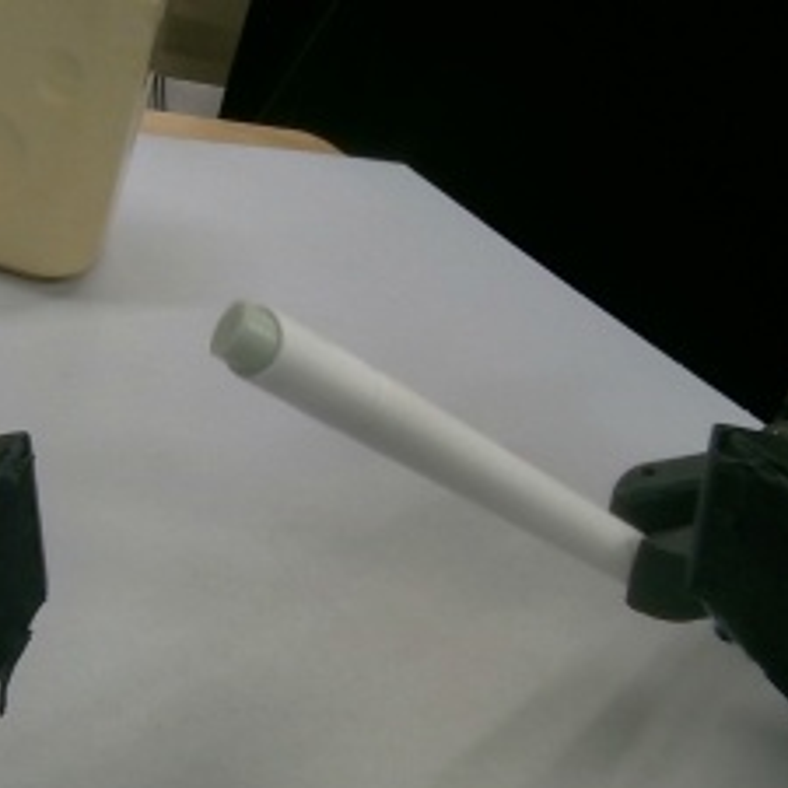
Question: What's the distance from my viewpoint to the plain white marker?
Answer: 4.9 inches.

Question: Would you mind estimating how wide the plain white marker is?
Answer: 0.5 inches.

